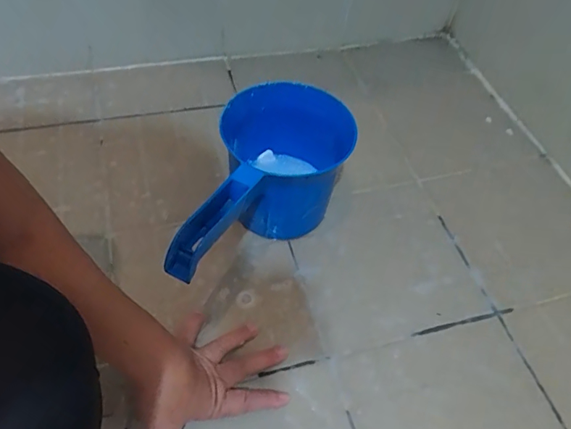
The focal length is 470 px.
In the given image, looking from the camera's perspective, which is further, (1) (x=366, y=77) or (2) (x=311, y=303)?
(1) (x=366, y=77)

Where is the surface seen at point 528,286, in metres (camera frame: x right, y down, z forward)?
(0.284, 0.084, 0.555)

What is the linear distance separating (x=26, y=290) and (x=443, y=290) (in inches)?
17.62

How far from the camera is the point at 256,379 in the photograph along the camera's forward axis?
0.460m

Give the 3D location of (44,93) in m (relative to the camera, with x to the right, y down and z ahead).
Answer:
(-0.359, -0.180, 0.708)

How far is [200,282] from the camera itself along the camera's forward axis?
527mm

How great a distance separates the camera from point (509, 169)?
73.3 centimetres

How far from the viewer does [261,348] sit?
0.476 m

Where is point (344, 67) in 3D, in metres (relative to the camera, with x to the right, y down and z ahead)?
(0.100, -0.251, 0.806)

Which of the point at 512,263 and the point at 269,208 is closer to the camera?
the point at 269,208

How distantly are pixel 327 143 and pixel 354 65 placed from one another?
27.3cm

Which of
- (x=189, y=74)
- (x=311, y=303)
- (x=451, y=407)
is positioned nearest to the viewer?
(x=451, y=407)

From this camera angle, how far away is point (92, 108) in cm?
69.7

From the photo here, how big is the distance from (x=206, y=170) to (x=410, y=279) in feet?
0.962

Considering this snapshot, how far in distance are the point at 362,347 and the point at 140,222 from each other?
0.300 meters

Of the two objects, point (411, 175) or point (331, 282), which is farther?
point (411, 175)

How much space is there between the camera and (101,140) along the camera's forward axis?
0.658 meters

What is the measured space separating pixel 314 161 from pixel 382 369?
0.259m

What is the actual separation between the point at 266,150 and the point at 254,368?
28.3cm

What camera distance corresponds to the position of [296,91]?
55.9cm

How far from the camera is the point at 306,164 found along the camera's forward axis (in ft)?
1.977

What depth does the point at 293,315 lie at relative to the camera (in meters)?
0.507

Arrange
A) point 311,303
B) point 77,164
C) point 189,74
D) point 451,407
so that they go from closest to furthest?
point 451,407
point 311,303
point 77,164
point 189,74
